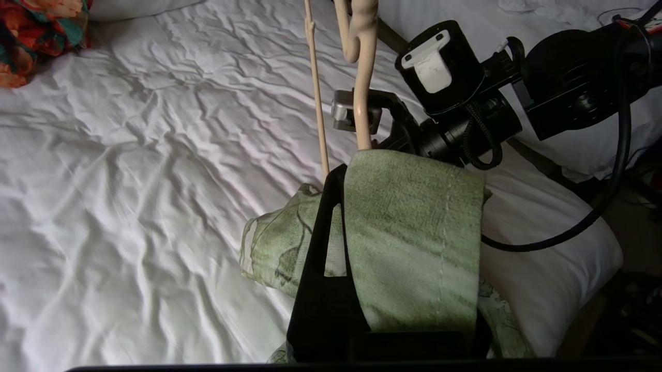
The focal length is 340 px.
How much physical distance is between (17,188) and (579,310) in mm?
913

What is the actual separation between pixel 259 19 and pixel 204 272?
0.633 metres

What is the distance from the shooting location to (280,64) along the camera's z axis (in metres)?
0.728

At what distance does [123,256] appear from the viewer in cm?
46.4

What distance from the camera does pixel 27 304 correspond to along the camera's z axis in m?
0.417

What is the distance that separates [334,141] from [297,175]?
10.1 cm

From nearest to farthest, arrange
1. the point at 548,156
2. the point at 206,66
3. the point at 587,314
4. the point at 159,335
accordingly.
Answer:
the point at 159,335
the point at 587,314
the point at 206,66
the point at 548,156

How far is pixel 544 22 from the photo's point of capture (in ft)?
3.622

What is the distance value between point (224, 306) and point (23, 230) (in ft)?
1.002

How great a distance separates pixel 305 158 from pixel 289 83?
20.0cm

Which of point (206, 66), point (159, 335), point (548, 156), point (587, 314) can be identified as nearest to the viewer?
point (159, 335)

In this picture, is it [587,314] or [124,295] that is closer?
[124,295]

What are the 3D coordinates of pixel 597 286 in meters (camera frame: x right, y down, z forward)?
(0.478, 0.171, 0.593)

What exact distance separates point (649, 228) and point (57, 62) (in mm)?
2069

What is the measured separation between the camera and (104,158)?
0.542 metres

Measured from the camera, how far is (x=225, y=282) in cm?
46.0

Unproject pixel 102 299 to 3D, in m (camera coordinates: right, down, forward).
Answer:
(-0.293, 0.140, 0.427)

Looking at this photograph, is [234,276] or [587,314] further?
[587,314]

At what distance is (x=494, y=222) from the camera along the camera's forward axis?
57.8 cm

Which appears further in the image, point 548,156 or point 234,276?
point 548,156

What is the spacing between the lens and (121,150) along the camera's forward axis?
0.558m

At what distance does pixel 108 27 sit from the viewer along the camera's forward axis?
0.727 metres

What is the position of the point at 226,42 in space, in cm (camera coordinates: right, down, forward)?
(-23.6, -33.7, 75.3)
